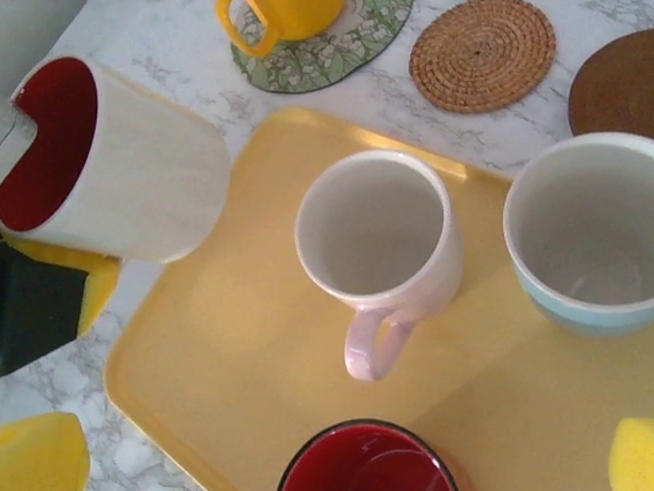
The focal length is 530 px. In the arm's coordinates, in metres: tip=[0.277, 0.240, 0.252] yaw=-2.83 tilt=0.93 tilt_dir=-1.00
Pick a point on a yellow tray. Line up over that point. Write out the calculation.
Yellow tray: pixel (227, 368)
Going straight down, the gripper lands at: (490, 479)
Gap right in the image ≈ -0.174 m
Gap up in the image ≈ 0.073 m
Image right, in the arm's axes = (cos(yaw), sin(yaw)) = (cos(-2.83), sin(-2.83)) = (-0.952, -0.307)
Image up, in the arm's axes = (-sin(yaw), cos(yaw)) = (0.307, -0.952)
Move = gap right × image right + gap up × image up = -0.174 × (-0.952, -0.307) + 0.073 × (0.307, -0.952) = (0.188, -0.016) m
Target = tip + move = (0.277, 0.240) + (0.188, -0.016) = (0.465, 0.224) m
Distance to move = √(0.188² + (-0.016)²) = 0.189 m
Lined up before moving (within 0.02 m)? 0.189 ≥ 0.02, so no
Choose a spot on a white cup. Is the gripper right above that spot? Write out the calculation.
White cup: pixel (122, 176)
Going straight down, the gripper lands at: (490, 479)
Gap right in the image ≈ -0.113 m
Gap up in the image ≈ 0.108 m
Image right, in the arm's axes = (cos(yaw), sin(yaw)) = (cos(-2.83), sin(-2.83)) = (-0.952, -0.307)
Image up, in the arm's axes = (-sin(yaw), cos(yaw)) = (0.307, -0.952)
Move = gap right × image right + gap up × image up = -0.113 × (-0.952, -0.307) + 0.108 × (0.307, -0.952) = (0.141, -0.068) m
Target = tip + move = (0.277, 0.240) + (0.141, -0.068) = (0.418, 0.172) m
Distance to move = √(0.141² + (-0.068)²) = 0.157 m
Lined up (within 0.02 m)? 0.157 ≥ 0.02, so no
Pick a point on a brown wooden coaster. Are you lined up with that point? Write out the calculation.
Brown wooden coaster: pixel (487, 50)
Going straight down, the gripper lands at: (490, 479)
Gap right in the image ≈ 0.033 m
Gap up in the image ≈ 0.294 m
Image right, in the arm's axes = (cos(yaw), sin(yaw)) = (cos(-2.83), sin(-2.83)) = (-0.952, -0.307)
Image up, in the arm's axes = (-sin(yaw), cos(yaw)) = (0.307, -0.952)
Move = gap right × image right + gap up × image up = 0.033 × (-0.952, -0.307) + 0.294 × (0.307, -0.952) = (0.059, -0.290) m
Target = tip + move = (0.277, 0.240) + (0.059, -0.290) = (0.336, -0.050) m
Distance to move = √(0.059² + (-0.290)²) = 0.296 m
Lined up (within 0.02 m)? 0.296 ≥ 0.02, so no
